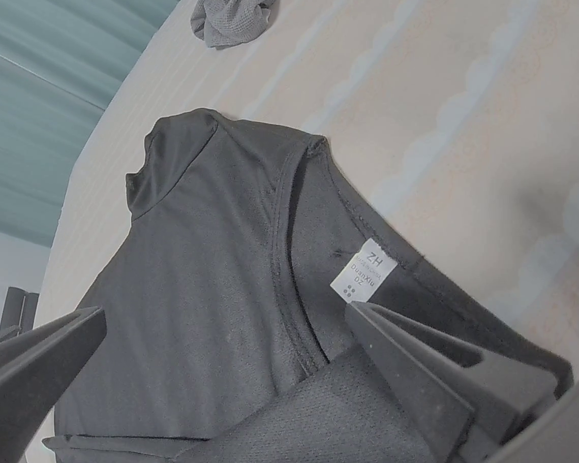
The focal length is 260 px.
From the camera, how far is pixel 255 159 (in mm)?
190

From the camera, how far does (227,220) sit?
0.20m

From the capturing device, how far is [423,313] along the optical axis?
0.371 ft

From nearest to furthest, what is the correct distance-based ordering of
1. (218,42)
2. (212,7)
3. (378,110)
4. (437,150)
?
(437,150)
(378,110)
(212,7)
(218,42)

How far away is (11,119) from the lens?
3.144 ft

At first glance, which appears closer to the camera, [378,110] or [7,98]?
[378,110]

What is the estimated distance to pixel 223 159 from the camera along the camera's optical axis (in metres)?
0.22

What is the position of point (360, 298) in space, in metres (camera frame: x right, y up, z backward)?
(0.035, -0.033, -0.134)

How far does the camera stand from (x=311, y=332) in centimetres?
13.9

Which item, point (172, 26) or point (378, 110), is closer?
point (378, 110)

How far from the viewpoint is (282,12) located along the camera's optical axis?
0.25 meters

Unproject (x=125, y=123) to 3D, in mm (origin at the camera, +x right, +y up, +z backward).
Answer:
(-435, 283, -573)

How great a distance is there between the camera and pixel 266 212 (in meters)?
0.18

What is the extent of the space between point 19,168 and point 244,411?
2242mm

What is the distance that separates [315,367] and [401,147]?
12.1 cm

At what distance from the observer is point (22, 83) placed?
851 mm

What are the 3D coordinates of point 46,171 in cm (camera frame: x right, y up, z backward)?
(-174.6, 37.4, -134.6)

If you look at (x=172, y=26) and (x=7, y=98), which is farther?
(x=7, y=98)

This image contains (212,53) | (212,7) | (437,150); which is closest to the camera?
(437,150)

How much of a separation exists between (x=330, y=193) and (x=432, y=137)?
0.06 metres

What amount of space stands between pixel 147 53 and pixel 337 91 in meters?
1.03

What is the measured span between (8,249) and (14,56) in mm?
1757
